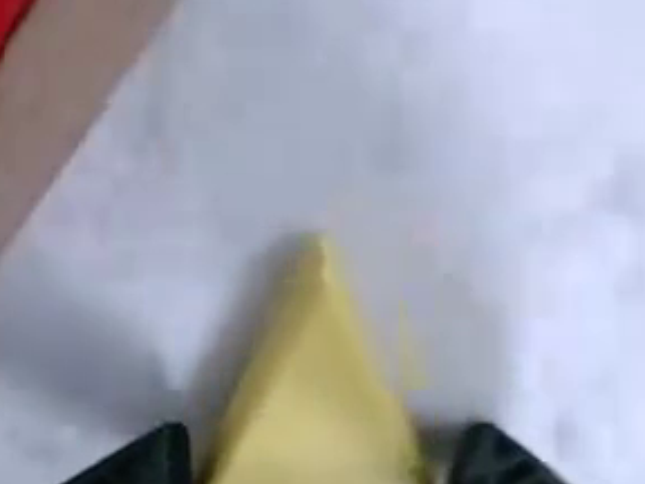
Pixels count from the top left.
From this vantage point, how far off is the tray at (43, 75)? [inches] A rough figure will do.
around 3 in
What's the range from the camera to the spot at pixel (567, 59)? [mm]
around 96 mm
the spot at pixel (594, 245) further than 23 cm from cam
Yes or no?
no
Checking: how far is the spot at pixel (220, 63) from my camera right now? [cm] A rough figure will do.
around 10 cm
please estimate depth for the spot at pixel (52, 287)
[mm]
around 109 mm
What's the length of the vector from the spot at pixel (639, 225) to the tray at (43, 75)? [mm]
around 60 mm
